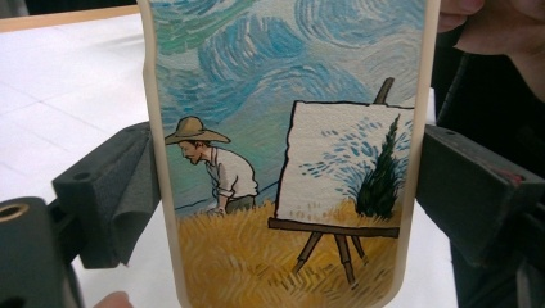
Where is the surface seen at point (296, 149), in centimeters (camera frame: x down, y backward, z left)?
(-0.1, -7.6, -0.6)

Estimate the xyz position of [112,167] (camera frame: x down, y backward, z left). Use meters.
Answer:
(0.003, -0.063, 0.037)

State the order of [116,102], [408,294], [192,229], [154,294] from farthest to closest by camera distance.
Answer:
[116,102]
[408,294]
[154,294]
[192,229]

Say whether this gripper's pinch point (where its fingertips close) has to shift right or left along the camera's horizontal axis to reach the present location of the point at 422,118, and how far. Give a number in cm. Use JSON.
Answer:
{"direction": "right", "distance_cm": 3.6}

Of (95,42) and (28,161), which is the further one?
(95,42)

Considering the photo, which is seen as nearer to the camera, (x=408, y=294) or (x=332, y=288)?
(x=332, y=288)

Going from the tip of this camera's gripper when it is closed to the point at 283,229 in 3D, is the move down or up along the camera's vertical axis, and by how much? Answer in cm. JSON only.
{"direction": "down", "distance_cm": 2.7}

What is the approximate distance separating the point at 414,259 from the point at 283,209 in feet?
0.490

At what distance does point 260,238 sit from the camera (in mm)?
84

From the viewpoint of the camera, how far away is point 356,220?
84mm

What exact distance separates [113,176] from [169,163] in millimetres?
15

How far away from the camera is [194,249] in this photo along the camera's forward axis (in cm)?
8.4

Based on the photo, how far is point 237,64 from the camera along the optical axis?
0.228ft

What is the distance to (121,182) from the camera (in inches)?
2.66

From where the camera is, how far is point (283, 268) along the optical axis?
0.088 meters

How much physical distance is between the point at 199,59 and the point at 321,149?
39mm

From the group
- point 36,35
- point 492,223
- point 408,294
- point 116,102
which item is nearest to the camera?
point 492,223

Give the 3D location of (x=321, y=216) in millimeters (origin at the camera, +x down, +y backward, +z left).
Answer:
(19, -83, -15)

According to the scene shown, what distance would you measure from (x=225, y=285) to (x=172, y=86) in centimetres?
6.3

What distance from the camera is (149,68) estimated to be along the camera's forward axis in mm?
70

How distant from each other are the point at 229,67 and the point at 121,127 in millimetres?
203

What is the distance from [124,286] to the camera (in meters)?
0.139

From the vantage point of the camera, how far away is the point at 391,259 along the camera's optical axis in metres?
0.088

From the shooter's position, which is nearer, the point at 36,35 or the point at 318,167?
the point at 318,167

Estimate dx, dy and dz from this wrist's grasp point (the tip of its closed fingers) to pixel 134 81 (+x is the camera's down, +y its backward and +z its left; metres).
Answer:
(-0.074, -0.192, 0.154)

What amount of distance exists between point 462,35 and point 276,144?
23.5cm

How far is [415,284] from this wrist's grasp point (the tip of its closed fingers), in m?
0.135
